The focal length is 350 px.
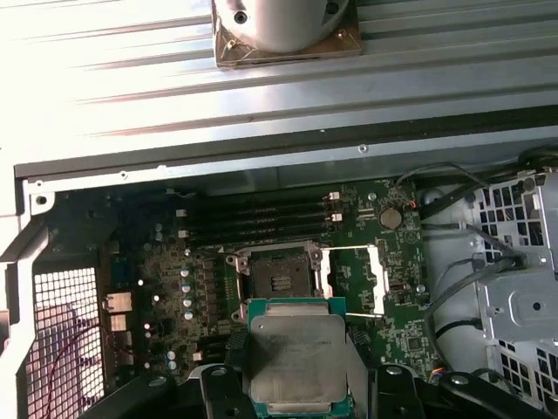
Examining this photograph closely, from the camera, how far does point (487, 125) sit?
0.195m

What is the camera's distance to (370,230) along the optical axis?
341mm

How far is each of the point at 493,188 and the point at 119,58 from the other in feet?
1.359

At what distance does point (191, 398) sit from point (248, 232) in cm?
23.9

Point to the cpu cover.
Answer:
(381, 281)

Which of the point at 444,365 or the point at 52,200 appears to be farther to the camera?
the point at 444,365

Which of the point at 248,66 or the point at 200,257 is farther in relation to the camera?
the point at 248,66

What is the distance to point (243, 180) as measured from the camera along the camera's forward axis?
299 millimetres

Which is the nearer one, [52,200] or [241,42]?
[52,200]

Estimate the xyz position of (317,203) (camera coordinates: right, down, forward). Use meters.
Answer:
(0.040, -0.009, 0.340)

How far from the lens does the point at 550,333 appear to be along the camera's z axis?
25.1 cm

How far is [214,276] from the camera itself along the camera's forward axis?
338 mm

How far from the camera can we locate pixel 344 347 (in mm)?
155

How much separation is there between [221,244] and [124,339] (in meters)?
0.126

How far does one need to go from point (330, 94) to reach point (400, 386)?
32.9cm

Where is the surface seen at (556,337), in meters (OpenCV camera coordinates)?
(0.206, 0.091, 0.252)

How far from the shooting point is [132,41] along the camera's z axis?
0.390 meters

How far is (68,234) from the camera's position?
240mm
